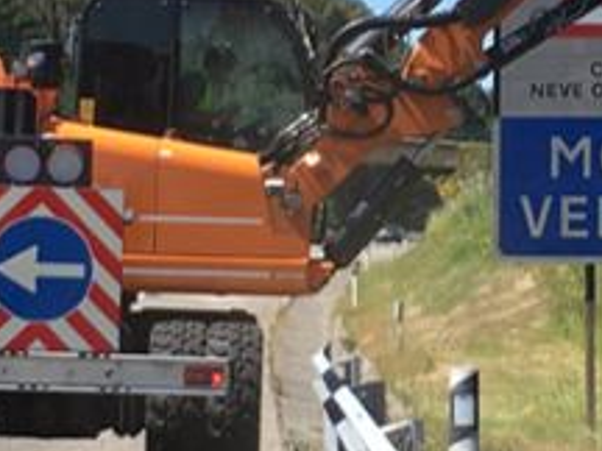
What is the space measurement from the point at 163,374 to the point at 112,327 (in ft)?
1.82

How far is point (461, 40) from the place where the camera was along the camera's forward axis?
490 inches

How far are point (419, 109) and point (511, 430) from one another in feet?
15.8

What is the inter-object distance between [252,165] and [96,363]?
1.82m

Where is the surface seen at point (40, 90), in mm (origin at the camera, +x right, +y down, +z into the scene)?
(-1313, -686, 13301)

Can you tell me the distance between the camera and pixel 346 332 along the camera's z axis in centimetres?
3097

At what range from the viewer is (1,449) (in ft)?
49.8

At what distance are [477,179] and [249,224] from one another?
35316mm

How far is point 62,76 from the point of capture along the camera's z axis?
13.7 m

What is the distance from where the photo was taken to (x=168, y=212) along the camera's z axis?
12762 mm

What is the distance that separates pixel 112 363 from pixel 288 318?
21807 millimetres

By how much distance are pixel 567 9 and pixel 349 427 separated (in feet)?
6.87

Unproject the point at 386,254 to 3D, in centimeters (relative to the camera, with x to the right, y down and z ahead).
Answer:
(188, 64, 5692)

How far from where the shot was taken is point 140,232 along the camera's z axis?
12726 millimetres

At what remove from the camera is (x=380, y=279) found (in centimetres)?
4470

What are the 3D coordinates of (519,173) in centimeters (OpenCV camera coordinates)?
(110, -26, 1301)

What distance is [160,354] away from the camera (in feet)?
38.9

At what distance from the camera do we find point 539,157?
1301 cm
